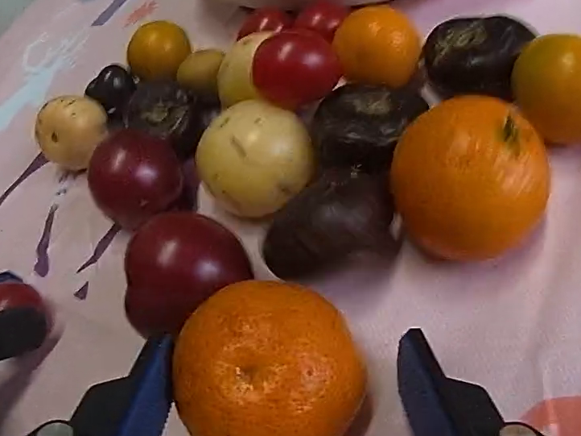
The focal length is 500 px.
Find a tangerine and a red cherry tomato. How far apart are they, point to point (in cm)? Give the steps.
Tangerine: at (270, 375), depth ≈ 9.7 cm
Red cherry tomato: at (293, 66), depth ≈ 16.2 cm
Offset in the image plane ≈ 8.3 cm
Depth offset = 16.2 − 9.7 = 6.5 cm
Straight-line distance = √(offset in the image plane² + depth offset²) = √(8.3² + 6.5²) = 10.5 cm
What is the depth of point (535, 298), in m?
0.121
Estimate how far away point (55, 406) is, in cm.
15.8
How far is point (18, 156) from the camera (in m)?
0.289
